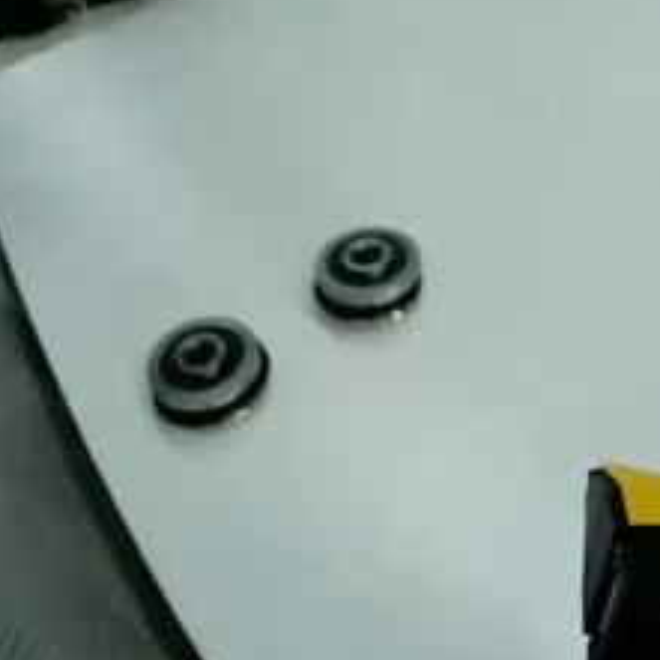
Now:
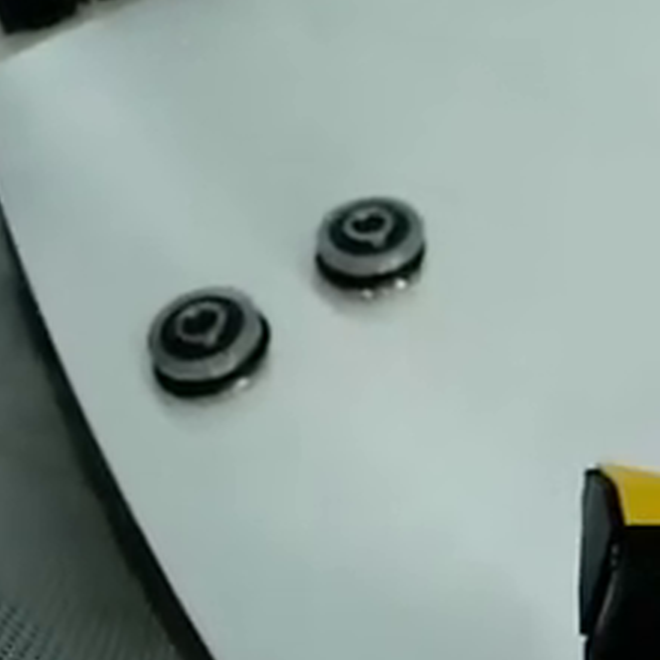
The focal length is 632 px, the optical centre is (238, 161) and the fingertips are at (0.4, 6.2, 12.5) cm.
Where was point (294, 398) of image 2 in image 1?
[293, 427]
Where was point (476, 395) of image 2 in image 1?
[473, 422]
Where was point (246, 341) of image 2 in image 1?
[246, 372]
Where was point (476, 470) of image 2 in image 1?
[473, 494]
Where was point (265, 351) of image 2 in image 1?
[265, 381]
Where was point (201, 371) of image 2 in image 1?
[203, 402]
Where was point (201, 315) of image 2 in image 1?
[200, 345]
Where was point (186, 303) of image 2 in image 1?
[185, 333]
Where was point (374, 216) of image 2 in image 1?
[372, 247]
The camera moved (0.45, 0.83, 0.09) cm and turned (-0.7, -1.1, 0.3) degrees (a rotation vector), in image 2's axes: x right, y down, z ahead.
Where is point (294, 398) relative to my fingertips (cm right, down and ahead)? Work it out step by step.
Match in image 1: (293, 427)
Lens distortion: too large to triangulate
Depth by eye ≈ 20.3 cm
Right of the camera ≈ 1.9 cm
Down from the camera ≈ 8.0 cm
Offset = (right, down, depth) - fingertips = (1.9, 8.0, 20.3) - (0.4, 6.2, 12.5) = (1.5, 1.8, 7.8) cm
Would closing now pinch that exact spot? no
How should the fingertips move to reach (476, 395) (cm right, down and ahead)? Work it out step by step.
Match in image 1: (473, 422)
Lens distortion: too large to triangulate
Depth by eye ≈ 18.3 cm
Right of the camera ≈ 7.6 cm
Down from the camera ≈ 7.5 cm
Offset = (right, down, depth) - fingertips = (7.6, 7.5, 18.3) - (0.4, 6.2, 12.5) = (7.2, 1.3, 5.8) cm
Would closing now pinch that exact spot? no
